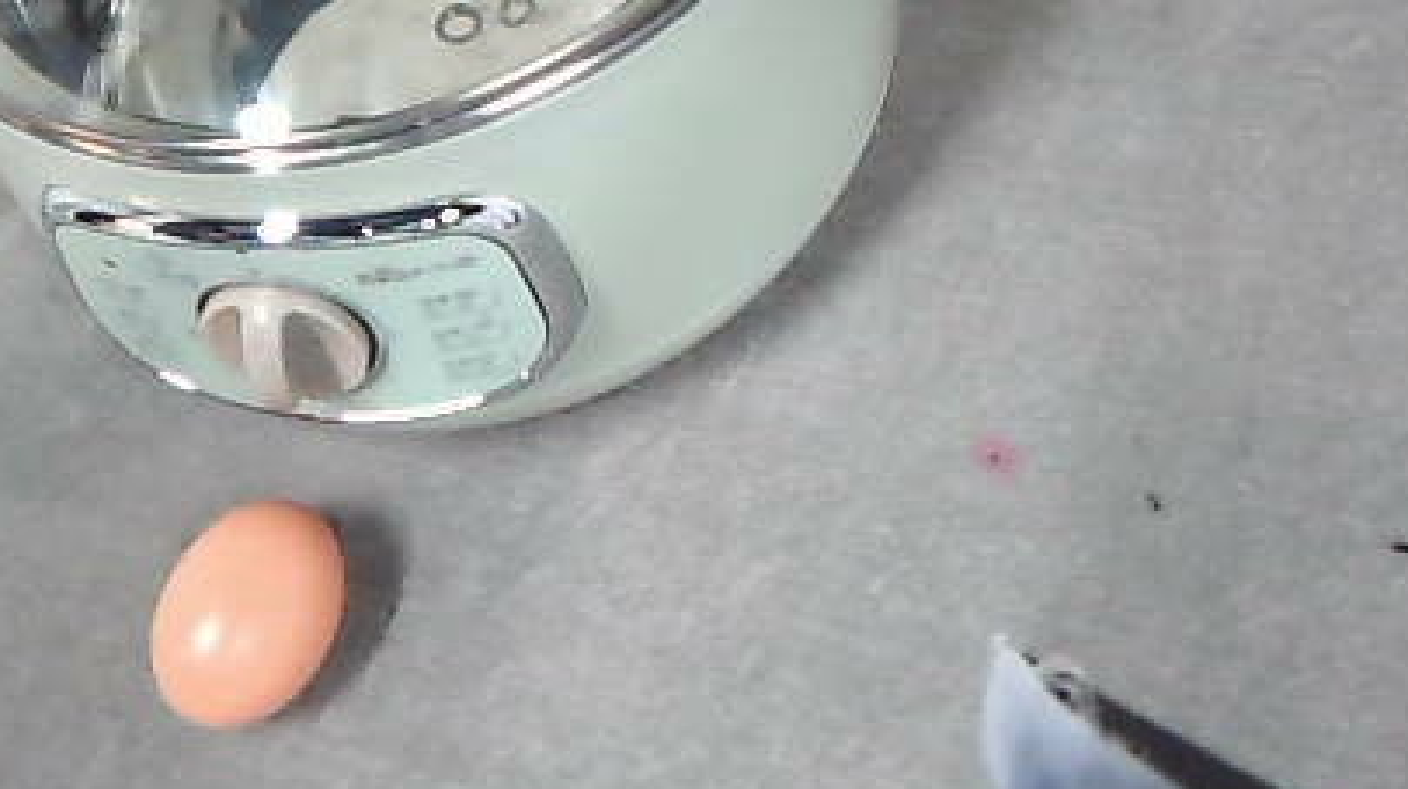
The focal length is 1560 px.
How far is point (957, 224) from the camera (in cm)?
41.9
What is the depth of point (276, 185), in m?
0.312
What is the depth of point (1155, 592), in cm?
36.1
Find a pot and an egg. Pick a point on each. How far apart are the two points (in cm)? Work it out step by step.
Pot: at (738, 220), depth ≈ 36.4 cm
Egg: at (245, 616), depth ≈ 37.1 cm
Gap across the image ≈ 14.9 cm
Depth gap = 37.1 - 36.4 = 0.7 cm
Total distance = sqrt(gap across the image^2 + depth gap^2) = sqrt(14.9^2 + 0.7^2) = 14.9 cm
